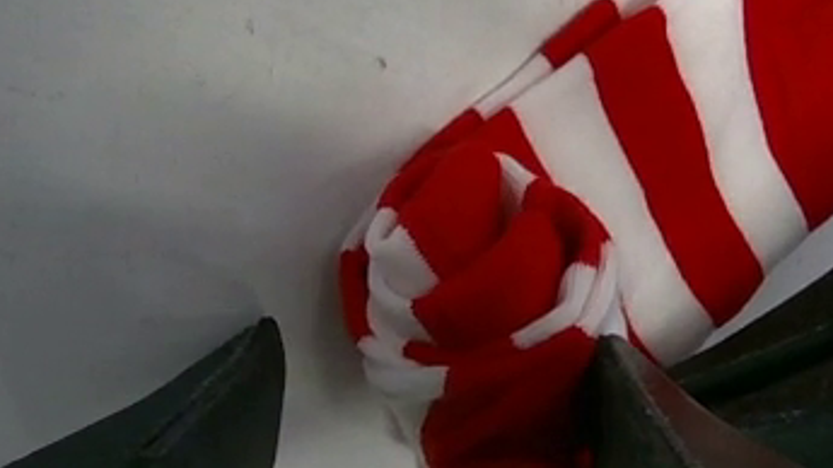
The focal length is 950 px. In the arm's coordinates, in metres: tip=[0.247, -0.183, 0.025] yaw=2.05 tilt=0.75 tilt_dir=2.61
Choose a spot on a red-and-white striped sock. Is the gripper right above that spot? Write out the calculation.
Red-and-white striped sock: pixel (621, 194)
Spot straight below the gripper: (432, 349)
Offset right in the picture ≈ 0.051 m
Offset up in the picture ≈ 0.009 m
Picture right, in the arm's axes = (cos(yaw), sin(yaw)) = (cos(2.05), sin(2.05)) = (-0.461, 0.887)
Picture up, in the arm's axes = (-sin(yaw), cos(yaw)) = (-0.887, -0.461)
Move = offset right * picture right + offset up * picture up = 0.051 * (-0.461, 0.887) + 0.009 * (-0.887, -0.461) = (-0.031, 0.041) m
Target = tip + move = (0.247, -0.183) + (-0.031, 0.041) = (0.216, -0.142) m
Distance to move = sqrt((-0.031)^2 + 0.041^2) = 0.051 m
Lined up (within 0.02 m)? 0.051 >= 0.02, so no
